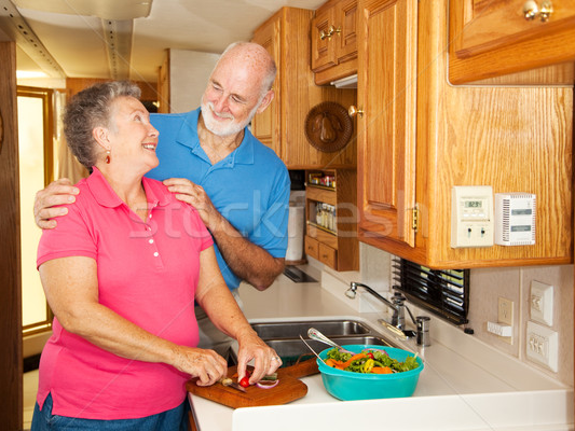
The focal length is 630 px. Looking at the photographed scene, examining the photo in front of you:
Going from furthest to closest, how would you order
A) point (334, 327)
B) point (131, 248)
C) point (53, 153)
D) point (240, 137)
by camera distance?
point (53, 153) → point (334, 327) → point (240, 137) → point (131, 248)

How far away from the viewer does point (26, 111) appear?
4543 mm

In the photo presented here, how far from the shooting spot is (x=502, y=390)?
1467mm

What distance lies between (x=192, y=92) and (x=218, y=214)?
5.31 ft

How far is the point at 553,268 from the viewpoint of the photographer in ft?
4.66

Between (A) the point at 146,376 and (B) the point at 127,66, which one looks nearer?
(A) the point at 146,376

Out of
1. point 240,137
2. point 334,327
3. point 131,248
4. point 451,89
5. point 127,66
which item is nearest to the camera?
point 451,89

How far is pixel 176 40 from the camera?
2973 millimetres

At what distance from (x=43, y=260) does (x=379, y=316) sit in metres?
1.36

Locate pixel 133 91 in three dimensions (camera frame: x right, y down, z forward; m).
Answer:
(-0.39, -0.32, 1.58)

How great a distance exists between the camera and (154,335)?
143 centimetres

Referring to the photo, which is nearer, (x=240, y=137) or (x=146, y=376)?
(x=146, y=376)

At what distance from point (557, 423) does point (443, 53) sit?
32.5 inches

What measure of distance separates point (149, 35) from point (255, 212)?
135 cm

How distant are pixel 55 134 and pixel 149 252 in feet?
11.6

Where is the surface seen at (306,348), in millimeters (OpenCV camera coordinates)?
(64, 438, 2058)

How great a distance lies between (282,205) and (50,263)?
2.72ft

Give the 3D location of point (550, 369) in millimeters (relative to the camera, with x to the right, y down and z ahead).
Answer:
(609, 356, 1457)

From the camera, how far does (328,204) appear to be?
8.62 ft

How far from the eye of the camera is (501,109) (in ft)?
3.99

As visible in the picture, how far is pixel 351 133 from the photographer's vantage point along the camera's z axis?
2463 millimetres

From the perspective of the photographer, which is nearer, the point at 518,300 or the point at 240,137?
the point at 518,300

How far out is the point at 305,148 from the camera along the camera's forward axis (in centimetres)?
251
